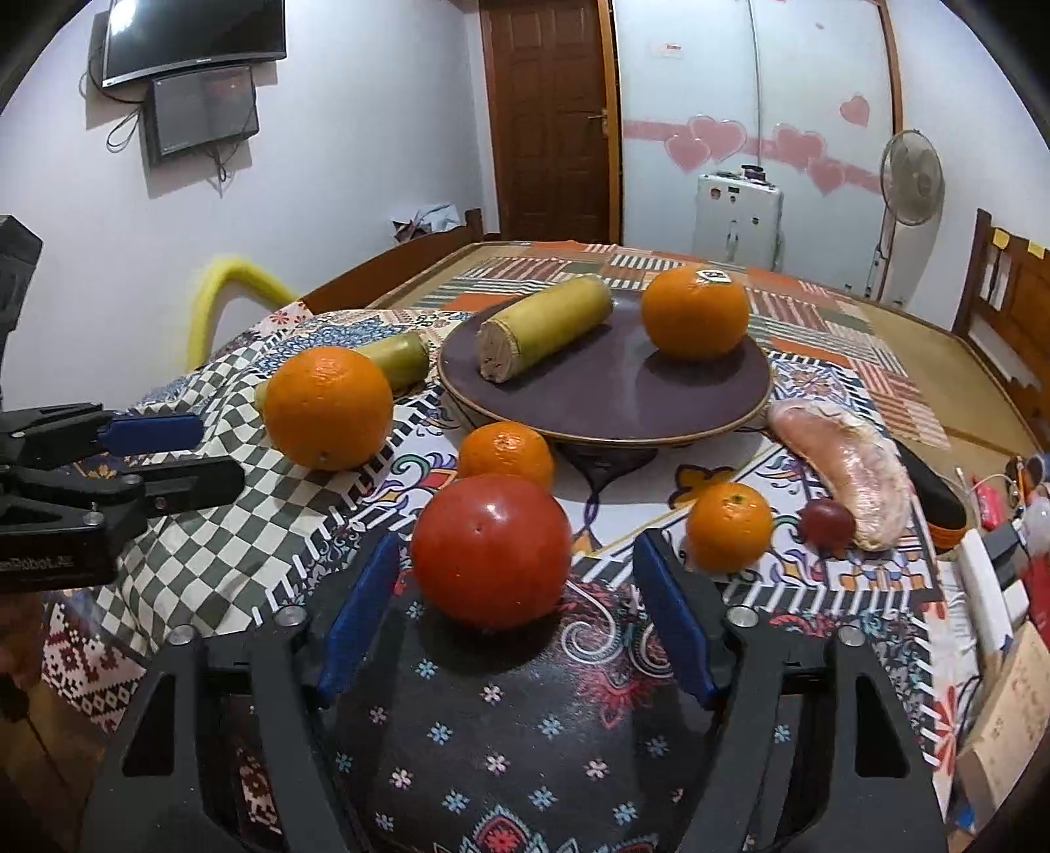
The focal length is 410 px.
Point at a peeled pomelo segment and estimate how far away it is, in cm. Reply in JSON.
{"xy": [847, 466], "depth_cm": 14.6}
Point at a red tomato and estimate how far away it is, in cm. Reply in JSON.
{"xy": [491, 552], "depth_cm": 9.8}
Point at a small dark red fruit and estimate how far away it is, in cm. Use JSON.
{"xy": [829, 522], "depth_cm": 12.6}
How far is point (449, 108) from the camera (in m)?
1.89
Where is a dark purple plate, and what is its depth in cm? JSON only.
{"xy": [611, 401], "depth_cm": 20.7}
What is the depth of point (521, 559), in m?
0.10
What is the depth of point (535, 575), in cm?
9.9
